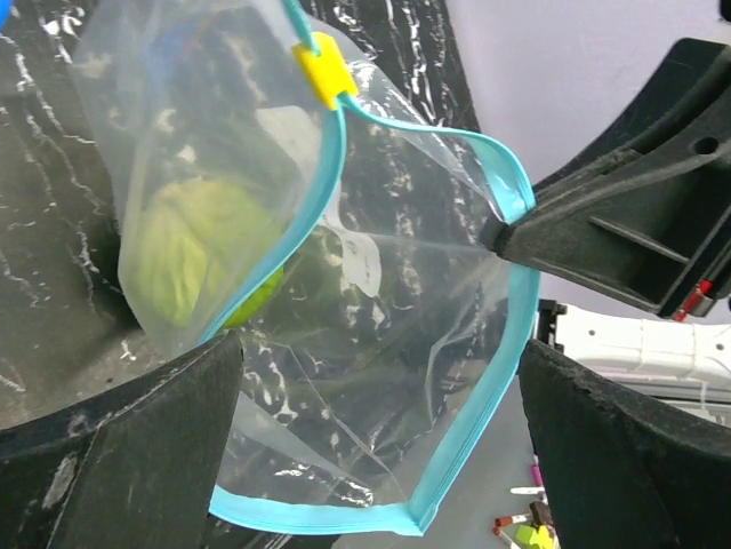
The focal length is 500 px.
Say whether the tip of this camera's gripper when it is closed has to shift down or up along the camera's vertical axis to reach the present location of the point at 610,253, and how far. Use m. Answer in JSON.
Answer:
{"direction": "up", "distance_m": 0.028}

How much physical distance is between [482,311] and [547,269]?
0.102ft

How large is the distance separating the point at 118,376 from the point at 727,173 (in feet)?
1.18

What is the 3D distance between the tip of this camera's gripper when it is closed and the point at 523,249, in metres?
0.06

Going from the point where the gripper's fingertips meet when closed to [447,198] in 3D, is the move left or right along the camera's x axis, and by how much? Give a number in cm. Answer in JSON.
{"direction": "right", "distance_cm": 2.6}

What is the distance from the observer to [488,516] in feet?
2.29

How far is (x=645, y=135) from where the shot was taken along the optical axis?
18.4 cm

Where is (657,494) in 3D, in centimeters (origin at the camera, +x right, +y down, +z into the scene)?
(4.1, 3.1, 6.7)

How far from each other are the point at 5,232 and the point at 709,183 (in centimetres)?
36.2

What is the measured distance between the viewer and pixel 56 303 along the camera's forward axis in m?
0.31

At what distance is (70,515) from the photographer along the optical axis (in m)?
0.07

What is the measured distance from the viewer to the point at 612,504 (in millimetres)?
81

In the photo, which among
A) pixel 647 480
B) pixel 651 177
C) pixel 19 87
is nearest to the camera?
pixel 647 480

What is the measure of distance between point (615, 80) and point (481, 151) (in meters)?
0.61

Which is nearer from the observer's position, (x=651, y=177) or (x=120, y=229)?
(x=651, y=177)

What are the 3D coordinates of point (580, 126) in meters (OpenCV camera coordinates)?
(0.312, -0.214, 0.701)

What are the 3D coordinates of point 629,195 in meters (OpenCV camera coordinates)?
(0.096, -0.029, 0.175)

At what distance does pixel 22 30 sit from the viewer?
31.0 cm

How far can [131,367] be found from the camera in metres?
0.35

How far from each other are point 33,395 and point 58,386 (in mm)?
14

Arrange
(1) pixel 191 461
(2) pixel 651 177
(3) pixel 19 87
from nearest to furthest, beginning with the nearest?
(1) pixel 191 461 → (2) pixel 651 177 → (3) pixel 19 87

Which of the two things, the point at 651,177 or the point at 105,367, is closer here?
the point at 651,177

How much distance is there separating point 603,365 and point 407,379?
0.38 meters

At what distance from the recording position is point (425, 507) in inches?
7.42

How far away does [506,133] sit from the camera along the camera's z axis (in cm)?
76.7

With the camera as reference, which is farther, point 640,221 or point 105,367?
point 105,367

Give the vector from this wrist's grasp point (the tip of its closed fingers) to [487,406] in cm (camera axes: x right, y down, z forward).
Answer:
(4.4, 3.2, 4.3)
